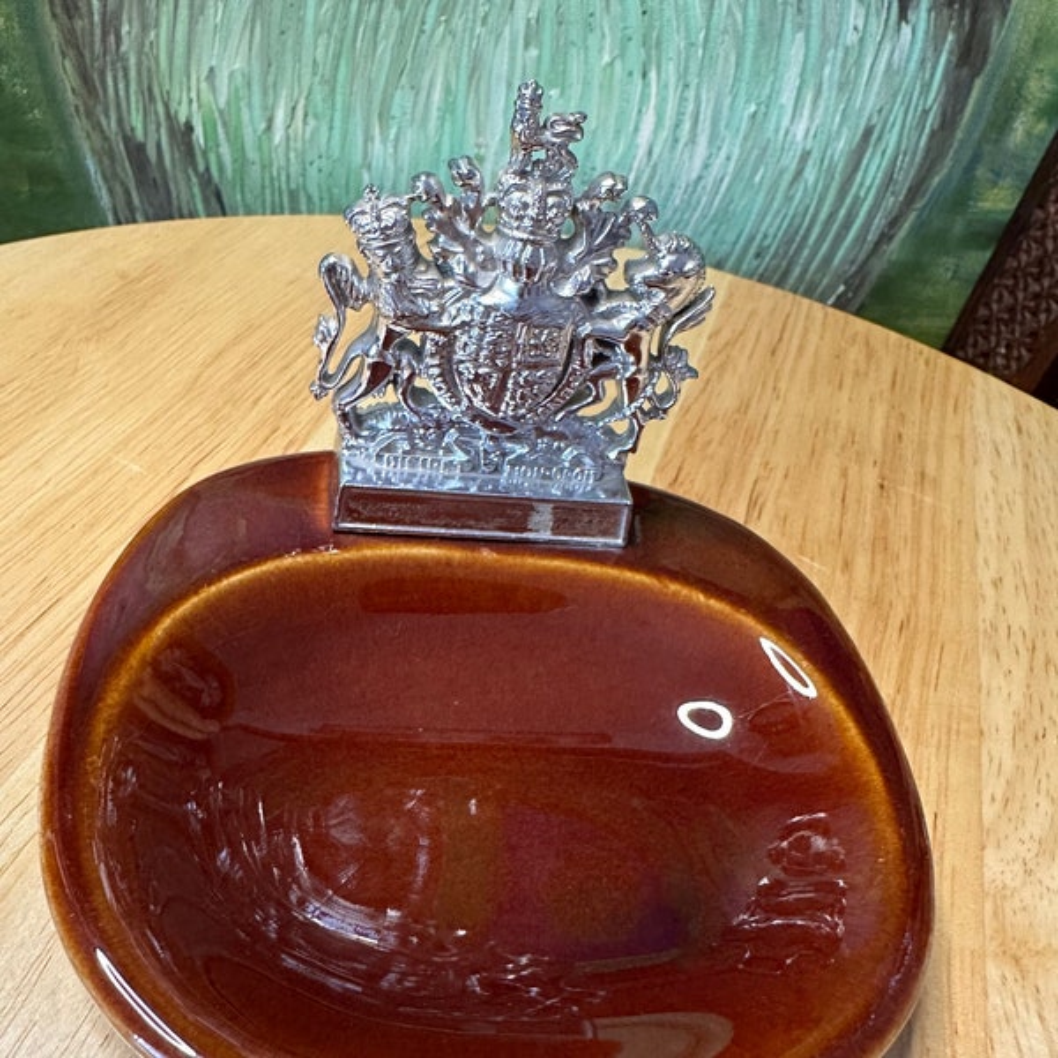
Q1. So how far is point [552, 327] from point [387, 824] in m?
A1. ~0.07m

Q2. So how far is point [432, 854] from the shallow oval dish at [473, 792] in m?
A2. ~0.01m

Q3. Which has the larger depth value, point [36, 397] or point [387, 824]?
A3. Point [36, 397]

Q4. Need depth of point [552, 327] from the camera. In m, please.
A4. ~0.23m

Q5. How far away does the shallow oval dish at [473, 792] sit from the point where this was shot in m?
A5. ~0.24m

